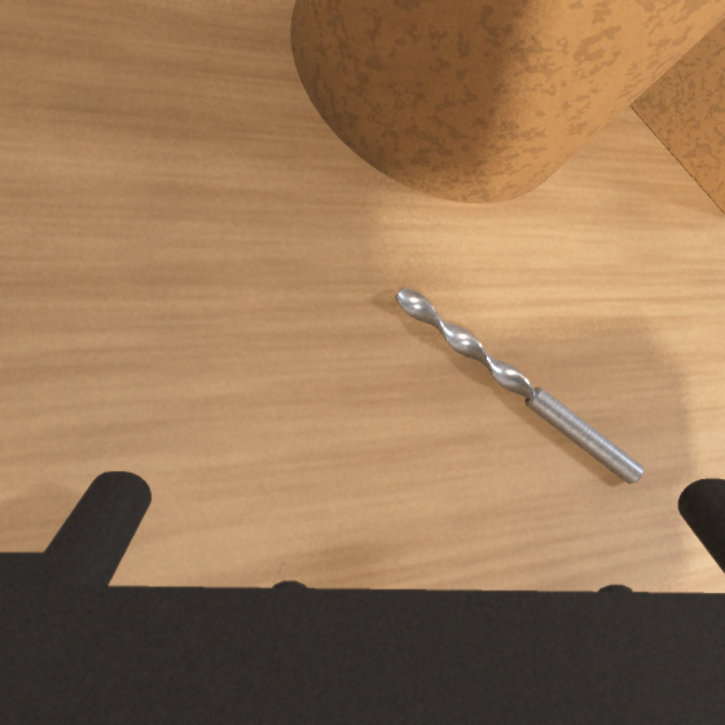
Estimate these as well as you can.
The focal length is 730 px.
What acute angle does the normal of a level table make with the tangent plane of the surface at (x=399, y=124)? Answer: 3°.
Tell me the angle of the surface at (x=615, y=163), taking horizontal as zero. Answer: 0°.
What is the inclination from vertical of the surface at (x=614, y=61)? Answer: 2°.
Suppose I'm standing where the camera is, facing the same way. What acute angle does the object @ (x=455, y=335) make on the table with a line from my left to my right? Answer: 32°.
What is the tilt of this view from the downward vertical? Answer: 30°.
